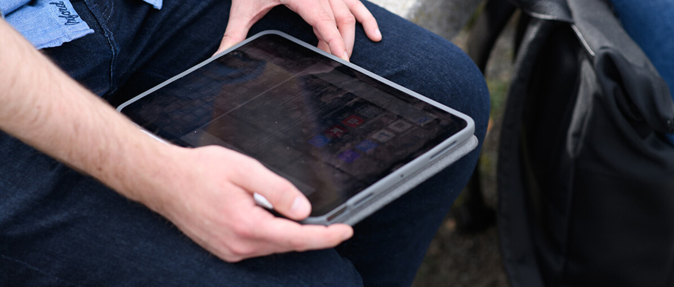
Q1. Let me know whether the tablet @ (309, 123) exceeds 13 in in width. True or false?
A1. False.

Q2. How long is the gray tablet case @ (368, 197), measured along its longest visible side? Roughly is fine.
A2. The real-world length of the gray tablet case @ (368, 197) comes to approximately 9 in.

